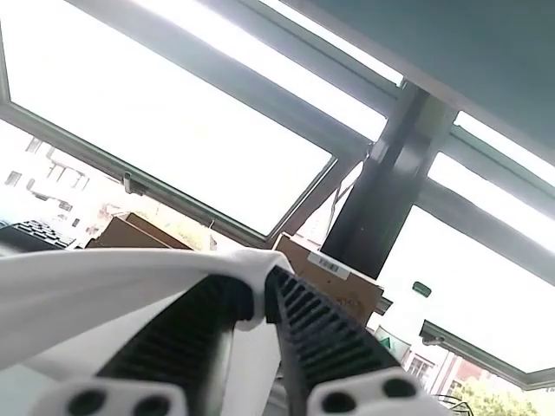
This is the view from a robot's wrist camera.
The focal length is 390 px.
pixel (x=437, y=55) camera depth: 29.0 inches.
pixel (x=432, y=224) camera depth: 45.6 inches.
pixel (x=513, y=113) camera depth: 29.4 inches.
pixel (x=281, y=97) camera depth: 42.3 inches.
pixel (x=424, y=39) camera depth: 28.8 inches.
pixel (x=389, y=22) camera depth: 28.8 inches.
